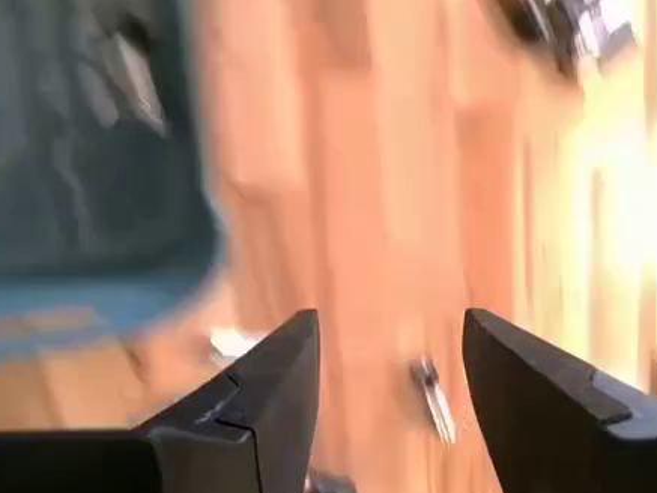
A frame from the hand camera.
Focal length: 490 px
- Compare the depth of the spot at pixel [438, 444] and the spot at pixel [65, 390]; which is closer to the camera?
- The spot at pixel [65, 390]
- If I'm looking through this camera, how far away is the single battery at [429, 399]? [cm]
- About 29.5 cm
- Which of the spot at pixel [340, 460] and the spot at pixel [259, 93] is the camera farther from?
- The spot at pixel [340, 460]
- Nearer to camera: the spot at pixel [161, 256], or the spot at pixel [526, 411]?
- The spot at pixel [526, 411]
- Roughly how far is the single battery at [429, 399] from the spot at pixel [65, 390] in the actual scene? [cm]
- About 19.8 cm
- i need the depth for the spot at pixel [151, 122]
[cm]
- About 22.7 cm
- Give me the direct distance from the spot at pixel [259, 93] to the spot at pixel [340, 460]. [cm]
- About 21.0 cm
